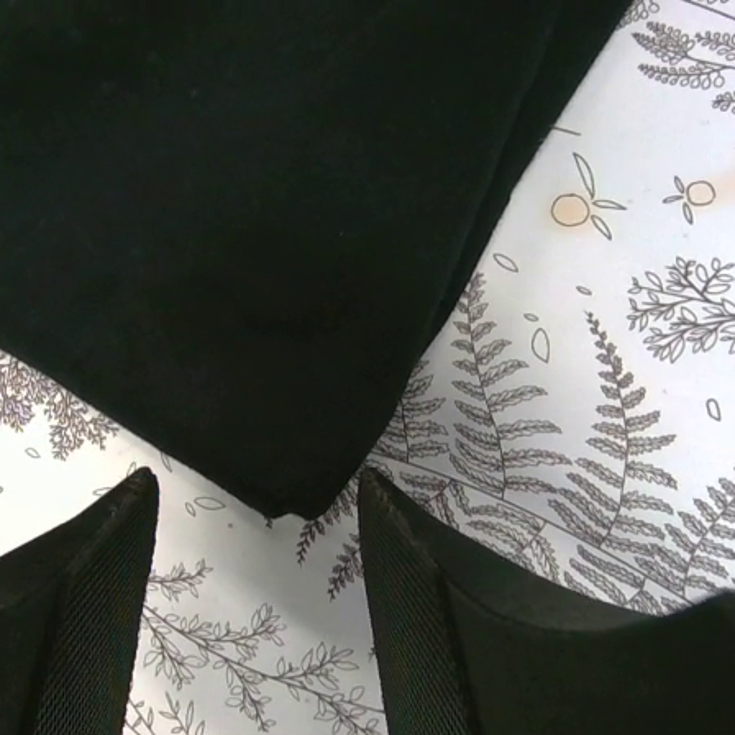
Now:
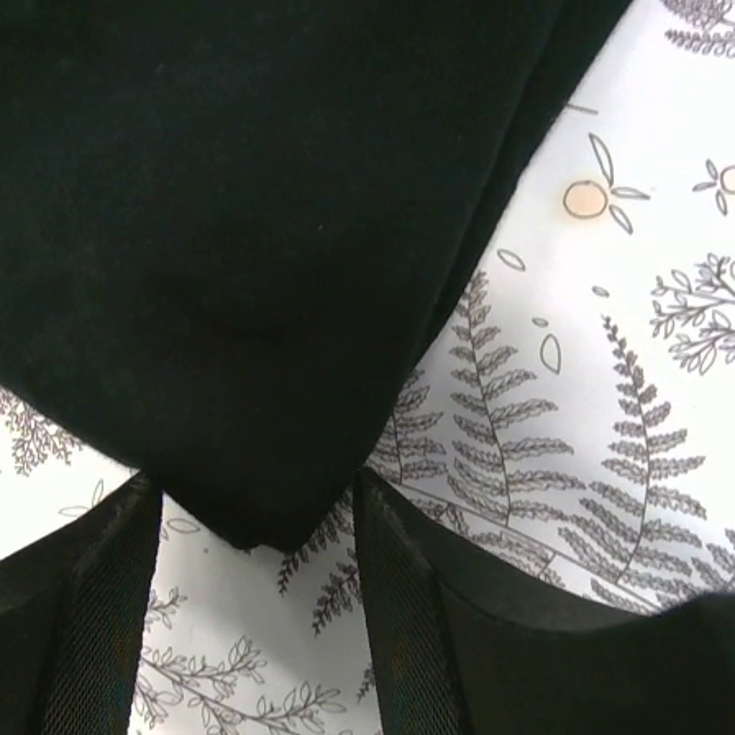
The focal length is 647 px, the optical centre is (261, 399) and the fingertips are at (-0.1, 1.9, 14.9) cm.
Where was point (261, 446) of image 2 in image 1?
[283, 428]
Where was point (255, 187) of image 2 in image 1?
[278, 198]
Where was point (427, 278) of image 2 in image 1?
[433, 278]
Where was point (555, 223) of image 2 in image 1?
[544, 230]
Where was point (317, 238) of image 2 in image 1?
[338, 243]
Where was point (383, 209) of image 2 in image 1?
[392, 217]
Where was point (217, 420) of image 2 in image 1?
[243, 406]
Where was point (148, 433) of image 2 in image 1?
[187, 415]
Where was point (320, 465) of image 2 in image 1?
[336, 445]
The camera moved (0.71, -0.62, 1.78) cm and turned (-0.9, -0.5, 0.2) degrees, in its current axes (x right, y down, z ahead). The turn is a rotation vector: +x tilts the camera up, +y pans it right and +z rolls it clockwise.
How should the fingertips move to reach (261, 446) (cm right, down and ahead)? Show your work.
In image 1: (283, 428)
Lens distortion: small
Corrected for the turn = (283, 428) rotated by (0.9, 0.5, -0.2) degrees = (289, 418)
Parallax in x = 289 − 261 = 28 px
Pixels from centre = 289 − 261 = 28 px
Depth = (focal length × move right − pixels from centre × move ahead) / parallax = (647 × 0.71 − 28 × 1.78) / 28 = (459.37 − 49.84) / 28 = 409.53 / 28 = 14.6 cm
Right of the camera = (x − centre x) × depth / focal length = (261 − 261) × 14.6 / 647 = 0.0 cm
Down from the camera = (y − centre y) × depth / focal length = (446 − 399) × 14.6 / 647 = 1.1 cm
Offset = (right, down, depth) − fingertips = (0.0, 1.1, 14.6) − (-0.1, 1.9, 14.9) = (0.1, -0.8, -0.3) cm
Between the fingers? yes
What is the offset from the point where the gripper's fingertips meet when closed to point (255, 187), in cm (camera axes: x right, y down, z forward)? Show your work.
In image 1: (278, 198)
Lens distortion: small
Corrected for the turn = (278, 198) rotated by (0.9, 0.5, -0.2) degrees = (283, 187)
Parallax in x = 283 − 255 = 28 px
Pixels from centre = 283 − 261 = 22 px
Depth = (focal length × move right − pixels from centre × move ahead) / parallax = (647 × 0.71 − 22 × 1.78) / 28 = (459.37 − 39.16) / 28 = 420.21 / 28 = 15.0 cm
Right of the camera = (x − centre x) × depth / focal length = (255 − 261) × 15.0 / 647 = -0.1 cm
Down from the camera = (y − centre y) × depth / focal length = (187 − 399) × 15.0 / 647 = -4.9 cm
Offset = (right, down, depth) − fingertips = (-0.1, -4.9, 15.0) − (-0.1, 1.9, 14.9) = (0.0, -6.8, 0.1) cm
Between the fingers? no
